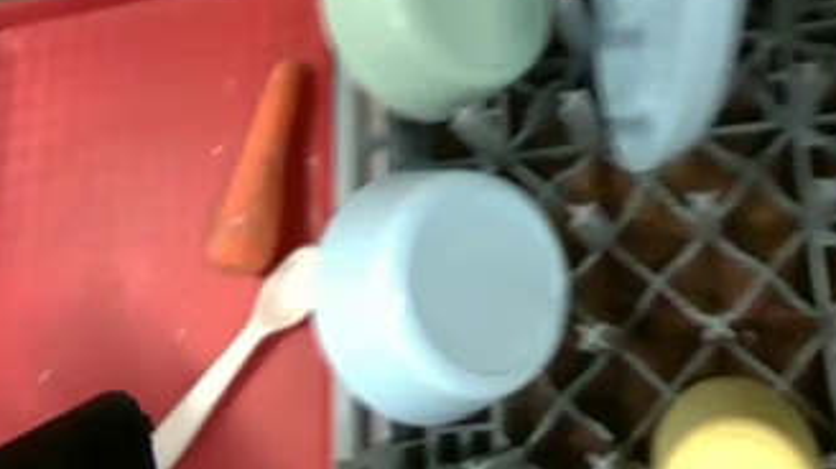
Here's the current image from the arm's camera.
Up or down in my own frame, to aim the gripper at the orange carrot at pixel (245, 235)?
Down
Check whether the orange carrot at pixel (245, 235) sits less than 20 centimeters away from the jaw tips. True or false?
False
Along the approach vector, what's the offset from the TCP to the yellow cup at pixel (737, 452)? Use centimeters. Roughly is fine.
15 centimeters
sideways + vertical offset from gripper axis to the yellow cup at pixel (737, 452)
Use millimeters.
Right 71 millimeters; down 160 millimeters
